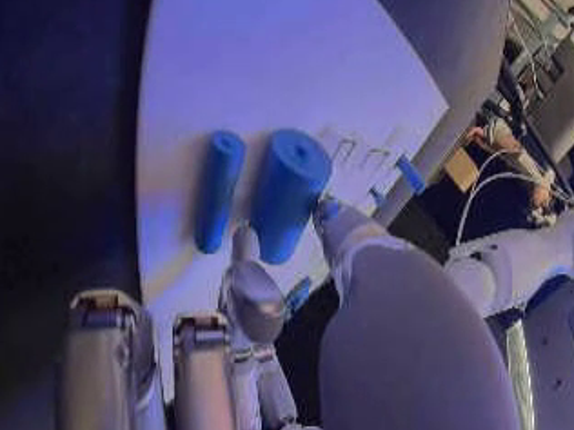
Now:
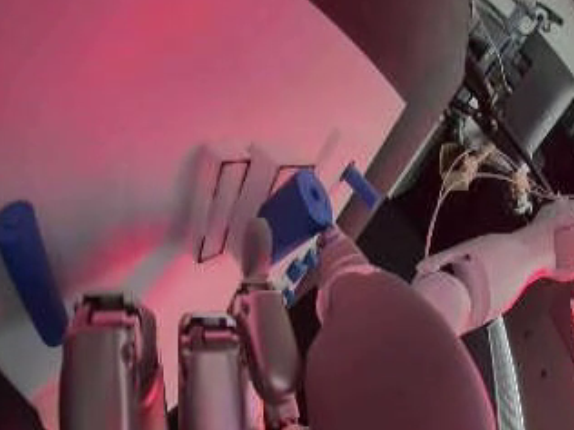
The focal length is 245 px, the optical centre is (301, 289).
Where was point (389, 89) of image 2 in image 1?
[435, 89]
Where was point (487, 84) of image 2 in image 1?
[518, 88]
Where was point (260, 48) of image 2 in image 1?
[372, 64]
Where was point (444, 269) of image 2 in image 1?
[473, 256]
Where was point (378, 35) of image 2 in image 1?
[438, 54]
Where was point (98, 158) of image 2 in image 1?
[270, 118]
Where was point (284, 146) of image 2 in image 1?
[366, 134]
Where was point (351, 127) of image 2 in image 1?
[408, 124]
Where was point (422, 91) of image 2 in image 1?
[464, 93]
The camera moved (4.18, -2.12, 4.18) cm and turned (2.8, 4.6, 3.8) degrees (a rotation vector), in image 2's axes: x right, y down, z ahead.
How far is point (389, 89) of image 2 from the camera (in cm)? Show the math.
Same point in image 1: (435, 89)
Lens distortion: too large to triangulate
Depth by eye ~ 19.9 cm
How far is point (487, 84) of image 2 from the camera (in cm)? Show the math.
Same point in image 1: (518, 88)
Lens distortion: too large to triangulate
Depth by eye ~ 46.6 cm
